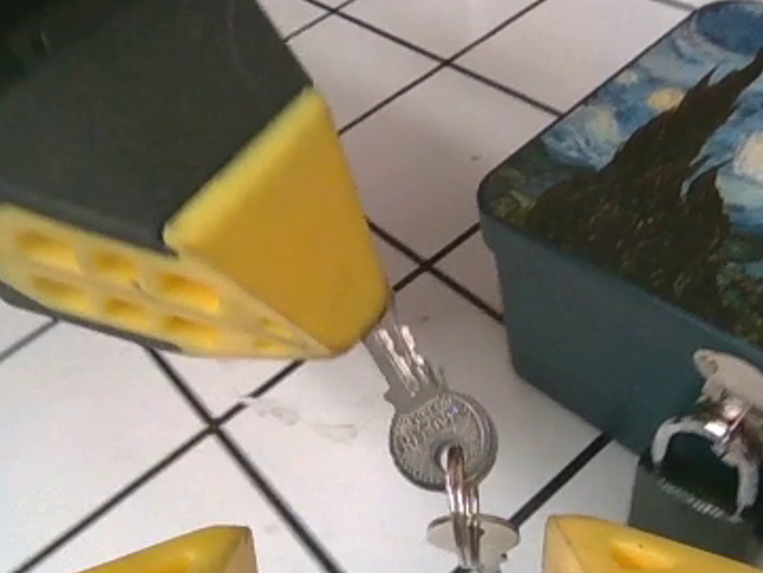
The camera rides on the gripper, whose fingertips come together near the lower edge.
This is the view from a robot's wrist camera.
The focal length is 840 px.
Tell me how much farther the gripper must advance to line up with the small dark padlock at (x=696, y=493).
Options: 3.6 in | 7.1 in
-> 3.6 in
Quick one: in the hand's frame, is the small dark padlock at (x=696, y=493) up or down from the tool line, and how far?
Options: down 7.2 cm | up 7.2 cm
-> down 7.2 cm
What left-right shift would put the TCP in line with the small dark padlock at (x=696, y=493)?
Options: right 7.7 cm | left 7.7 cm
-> right 7.7 cm
